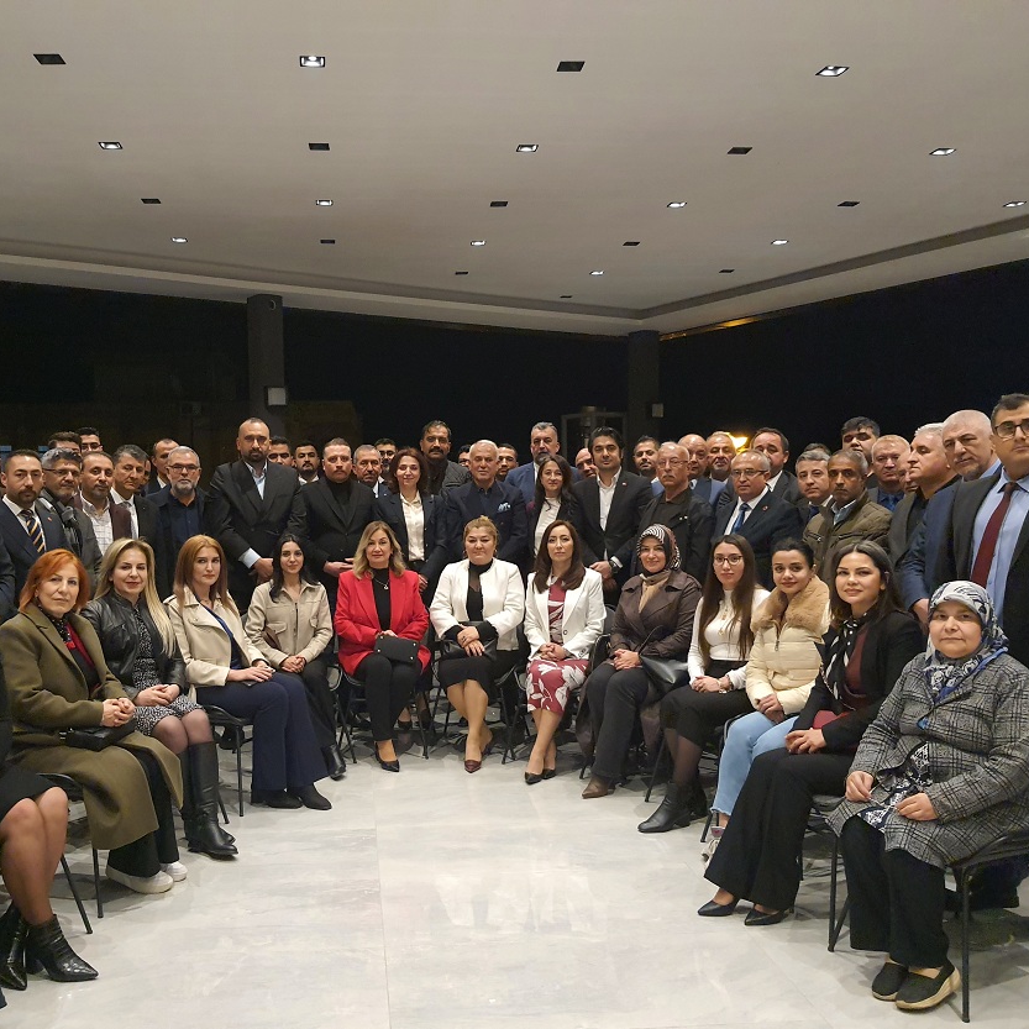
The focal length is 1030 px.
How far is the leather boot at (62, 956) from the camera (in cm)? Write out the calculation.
Edges: (25, 970), (96, 970)
Real size across the view ≈ 21.5 cm
Apparent size = 96 - 25 = 71 px
Depth = focal length × real size / apparent size = 1030 × 21.5 / 71 = 311.9 cm
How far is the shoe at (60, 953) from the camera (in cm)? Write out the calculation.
Edges: (26, 970), (97, 971)
Real size across the view ≈ 21.6 cm
Apparent size = √((97 - 26)² + (971 - 970)²) = 71 px
Depth = focal length × real size / apparent size = 1030 × 21.6 / 71 = 313.4 cm
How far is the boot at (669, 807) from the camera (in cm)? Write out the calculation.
Edges: (691, 784), (655, 833)
Real size across the view ≈ 26.7 cm
Apparent size = √((691 - 655)² + (833 - 784)²) = 61 px
Depth = focal length × real size / apparent size = 1030 × 26.7 / 61 = 450.8 cm
